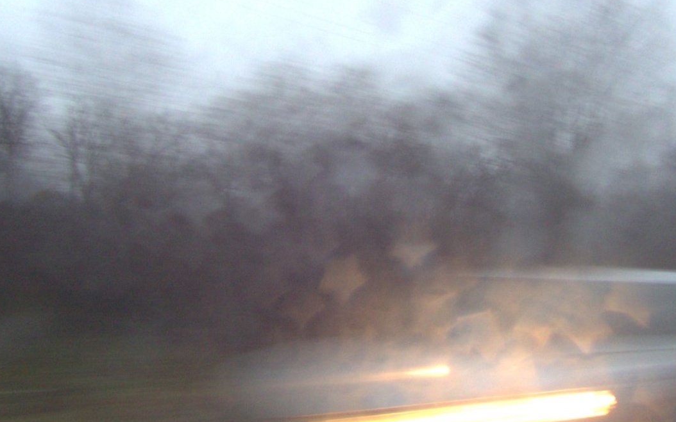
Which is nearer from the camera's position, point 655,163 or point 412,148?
point 412,148

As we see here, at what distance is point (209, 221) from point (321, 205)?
199 cm

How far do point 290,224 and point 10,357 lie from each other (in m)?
4.52

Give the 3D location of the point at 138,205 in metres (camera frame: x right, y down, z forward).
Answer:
(-3.06, -0.07, 9.77)

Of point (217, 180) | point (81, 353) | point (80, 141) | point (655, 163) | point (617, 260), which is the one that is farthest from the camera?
point (655, 163)

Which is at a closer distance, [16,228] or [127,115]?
[16,228]

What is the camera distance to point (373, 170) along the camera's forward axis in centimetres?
1166

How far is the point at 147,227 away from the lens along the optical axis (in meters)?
9.63

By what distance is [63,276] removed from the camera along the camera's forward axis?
941 cm

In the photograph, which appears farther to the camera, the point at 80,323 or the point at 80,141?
the point at 80,141

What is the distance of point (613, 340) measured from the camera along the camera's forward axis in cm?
439

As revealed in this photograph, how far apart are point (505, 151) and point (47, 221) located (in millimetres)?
9173

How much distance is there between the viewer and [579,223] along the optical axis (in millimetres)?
14881

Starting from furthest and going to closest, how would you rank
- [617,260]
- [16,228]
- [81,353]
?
[617,260] → [16,228] → [81,353]

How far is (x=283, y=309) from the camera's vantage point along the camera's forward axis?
32.8 feet

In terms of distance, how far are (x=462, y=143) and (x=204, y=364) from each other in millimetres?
8540

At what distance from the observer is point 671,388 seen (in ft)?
12.7

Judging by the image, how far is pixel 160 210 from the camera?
10.6 meters

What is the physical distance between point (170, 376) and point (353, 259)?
402 centimetres

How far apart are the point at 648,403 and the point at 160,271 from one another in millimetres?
7496

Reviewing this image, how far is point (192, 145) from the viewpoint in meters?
10.6

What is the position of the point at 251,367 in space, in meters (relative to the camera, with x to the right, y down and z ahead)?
(-1.24, 2.16, 8.87)

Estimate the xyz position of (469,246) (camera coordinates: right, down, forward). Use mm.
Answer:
(2694, 696, 12897)
